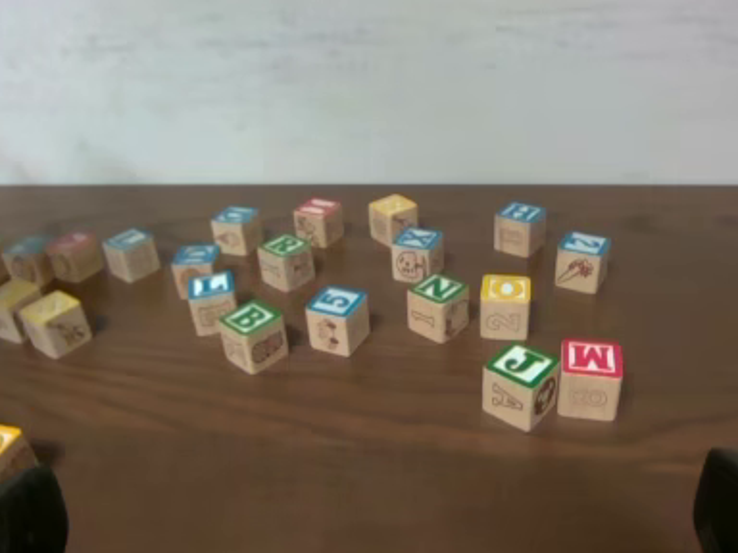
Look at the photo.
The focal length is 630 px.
| the small wooden cube near column 519, row 371 aperture needed | 0.04 m. |
| the small wooden cube near column 519, row 371 to the yellow-faced cube near column 508, row 288 dist | 0.08 m. |
| the yellow-faced cube near column 508, row 288-the small wooden cube near column 519, row 371 closer to camera | The small wooden cube. |
